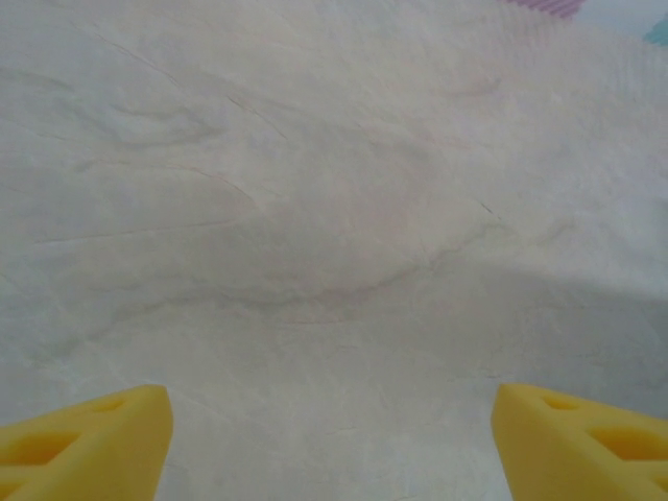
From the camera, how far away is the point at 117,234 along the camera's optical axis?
225mm

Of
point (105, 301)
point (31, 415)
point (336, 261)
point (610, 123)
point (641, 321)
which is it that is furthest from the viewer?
point (610, 123)

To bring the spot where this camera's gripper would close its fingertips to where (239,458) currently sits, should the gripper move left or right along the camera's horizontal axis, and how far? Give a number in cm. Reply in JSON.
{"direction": "left", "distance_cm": 4.3}

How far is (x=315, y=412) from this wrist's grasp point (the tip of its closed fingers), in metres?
0.123

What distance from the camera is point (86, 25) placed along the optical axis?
284mm

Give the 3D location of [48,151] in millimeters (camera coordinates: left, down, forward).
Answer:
(164, -58, 237)

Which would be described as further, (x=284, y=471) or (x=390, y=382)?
(x=390, y=382)

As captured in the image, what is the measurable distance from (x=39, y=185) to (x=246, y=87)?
0.474 ft

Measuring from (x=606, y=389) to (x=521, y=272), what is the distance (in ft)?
0.276

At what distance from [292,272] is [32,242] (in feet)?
0.453

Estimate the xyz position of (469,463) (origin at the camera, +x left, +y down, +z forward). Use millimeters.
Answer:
(-73, 110, 211)

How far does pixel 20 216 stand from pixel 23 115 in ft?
0.231

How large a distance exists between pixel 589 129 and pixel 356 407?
30.7 cm

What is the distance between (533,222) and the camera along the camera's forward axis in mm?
288

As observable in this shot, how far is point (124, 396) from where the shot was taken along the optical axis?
84mm

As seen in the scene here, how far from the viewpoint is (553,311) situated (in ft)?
0.855

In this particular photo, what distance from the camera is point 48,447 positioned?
0.072 m

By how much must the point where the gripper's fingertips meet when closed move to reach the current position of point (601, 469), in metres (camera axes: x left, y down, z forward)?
(-0.039, -0.004, -0.034)

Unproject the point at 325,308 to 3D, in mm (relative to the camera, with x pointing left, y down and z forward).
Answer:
(2, 32, 231)

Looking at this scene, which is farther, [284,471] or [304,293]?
[304,293]

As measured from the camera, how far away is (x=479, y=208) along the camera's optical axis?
284 millimetres

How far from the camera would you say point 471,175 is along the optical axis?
0.295m

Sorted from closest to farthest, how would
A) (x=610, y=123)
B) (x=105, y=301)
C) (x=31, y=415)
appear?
(x=31, y=415) < (x=105, y=301) < (x=610, y=123)

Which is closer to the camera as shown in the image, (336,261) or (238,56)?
(336,261)

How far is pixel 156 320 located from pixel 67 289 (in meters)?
0.048

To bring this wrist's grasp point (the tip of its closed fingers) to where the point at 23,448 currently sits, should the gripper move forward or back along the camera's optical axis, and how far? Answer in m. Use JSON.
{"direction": "back", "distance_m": 0.023}

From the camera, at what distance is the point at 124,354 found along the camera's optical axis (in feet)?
0.657
